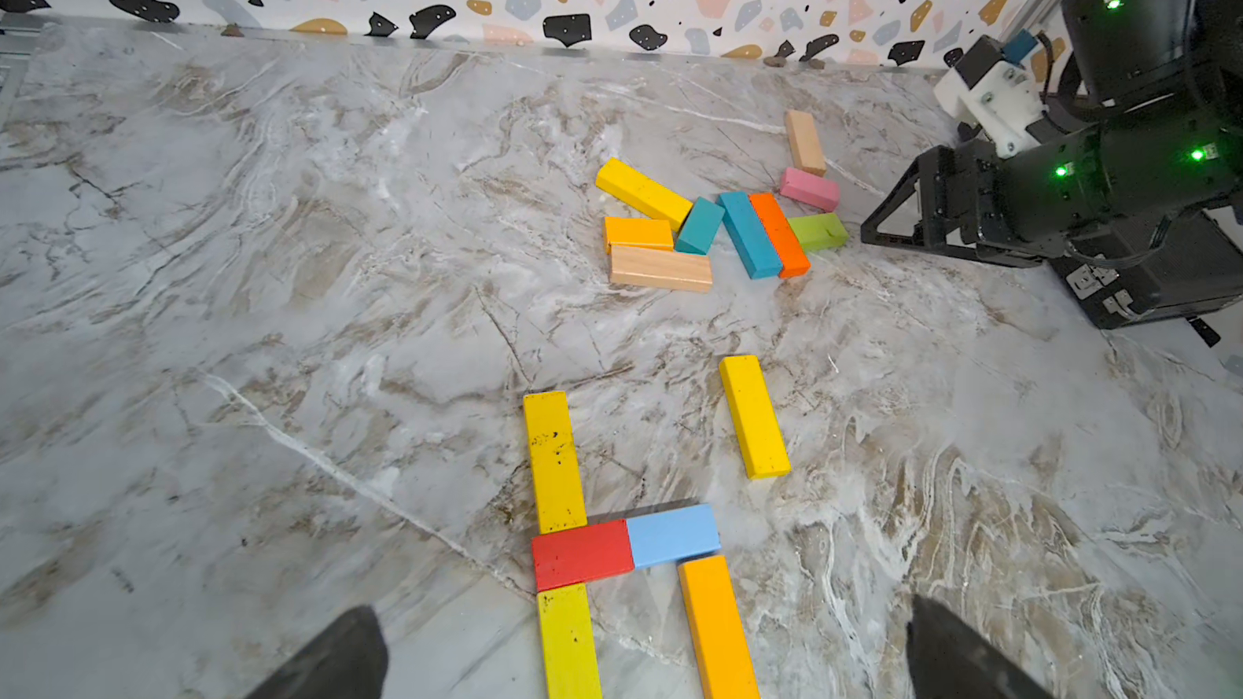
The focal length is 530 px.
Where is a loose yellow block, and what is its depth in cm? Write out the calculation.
Position in the image: (754, 415)
Endpoints: (737, 356), (771, 477)
Apparent size = sqrt((771 - 737)^2 + (477 - 356)^2) = 126 px
Physical size: about 9.1 cm
Distance from the camera = focal length * physical size / apparent size = 530 * 9.1 / 126 = 38.3 cm
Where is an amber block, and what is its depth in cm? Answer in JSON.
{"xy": [722, 644], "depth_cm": 31.9}
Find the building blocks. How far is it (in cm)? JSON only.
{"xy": [572, 680], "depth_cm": 29.3}
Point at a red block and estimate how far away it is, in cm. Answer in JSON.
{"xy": [582, 555], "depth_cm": 32.5}
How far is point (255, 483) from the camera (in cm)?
31.8
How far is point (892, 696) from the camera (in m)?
0.339
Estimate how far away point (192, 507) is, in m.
0.305
